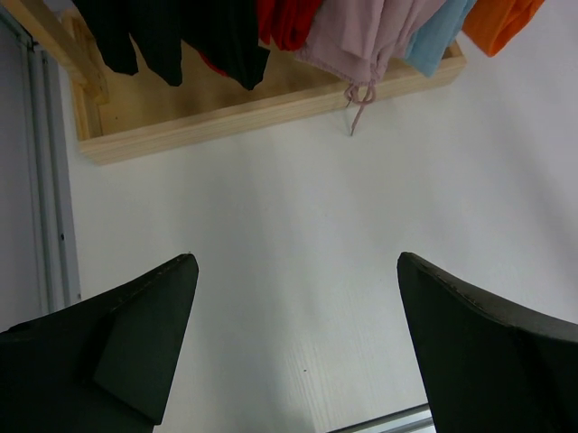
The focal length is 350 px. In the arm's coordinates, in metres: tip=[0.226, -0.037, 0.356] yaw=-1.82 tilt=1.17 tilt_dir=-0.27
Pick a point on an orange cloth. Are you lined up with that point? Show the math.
Orange cloth: at (494, 22)
Going straight down, the gripper lands at: (288, 307)
Offset right in the image ≈ 0.215 m
Offset up in the image ≈ 0.281 m
Image right, in the arm's axes = (cos(yaw), sin(yaw)) = (cos(-1.82), sin(-1.82)) = (-0.247, -0.969)
Image up, in the arm's axes = (-sin(yaw), cos(yaw)) = (0.969, -0.247)
Move = offset right × image right + offset up × image up = 0.215 × (-0.247, -0.969) + 0.281 × (0.969, -0.247) = (0.219, -0.278) m
Target = tip + move = (0.226, -0.037) + (0.219, -0.278) = (0.445, -0.315) m
Length of the move = √(0.219² + (-0.278)²) = 0.354 m
Lined up (within 0.02 m)? 0.354 ≥ 0.02, so no
